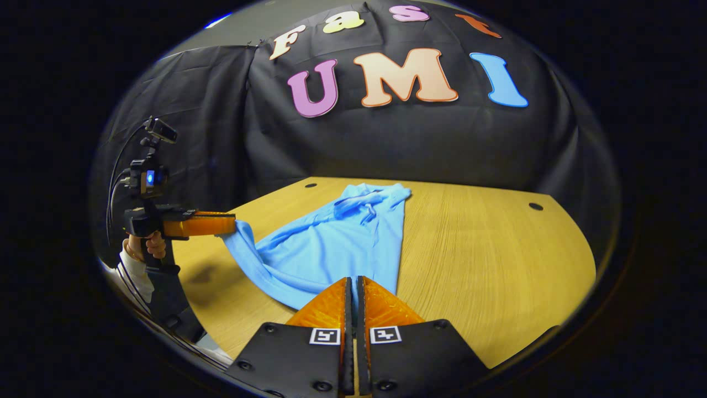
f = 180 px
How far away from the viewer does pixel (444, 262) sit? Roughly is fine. 0.24m
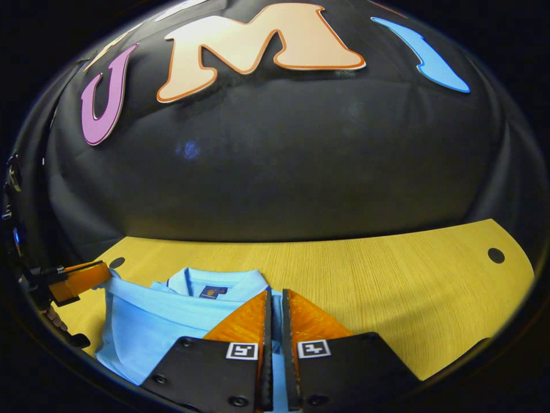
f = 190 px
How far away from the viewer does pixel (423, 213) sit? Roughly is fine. 0.28m
